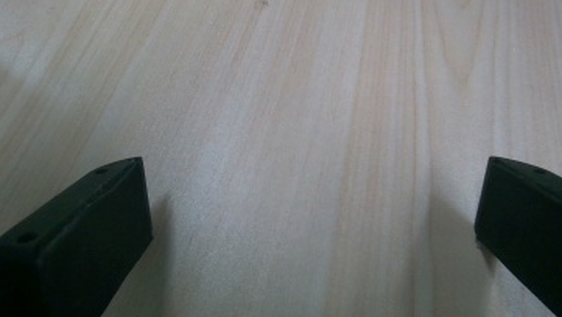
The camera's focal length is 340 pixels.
- which one closer to camera, the point at (x=558, y=254) or the point at (x=111, y=56)?
- I'd say the point at (x=558, y=254).
- which one closer to camera, the point at (x=36, y=89) or the point at (x=458, y=306)?
- I'd say the point at (x=458, y=306).
- Less than 5.9 cm from the camera: is that where the point at (x=189, y=226) is? (Y/N)
- N
- Say the depth of the point at (x=299, y=285).
- Close to 9.1 cm.
